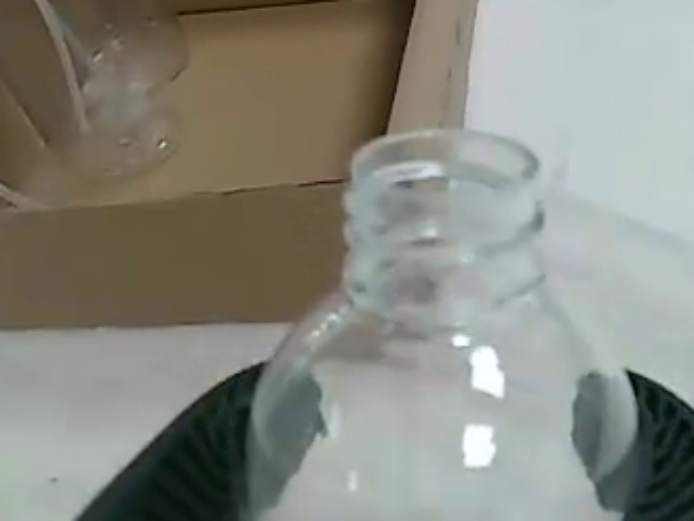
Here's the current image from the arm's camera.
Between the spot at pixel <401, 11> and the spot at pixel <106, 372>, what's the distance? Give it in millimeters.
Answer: approx. 164 mm
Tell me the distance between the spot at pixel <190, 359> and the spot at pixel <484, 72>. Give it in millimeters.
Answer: approx. 133 mm
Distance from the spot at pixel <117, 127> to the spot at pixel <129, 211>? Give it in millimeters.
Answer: approx. 89 mm
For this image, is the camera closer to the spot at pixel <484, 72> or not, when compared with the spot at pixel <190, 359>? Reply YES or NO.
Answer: NO
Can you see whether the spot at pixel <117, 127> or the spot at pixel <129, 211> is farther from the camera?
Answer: the spot at pixel <117, 127>
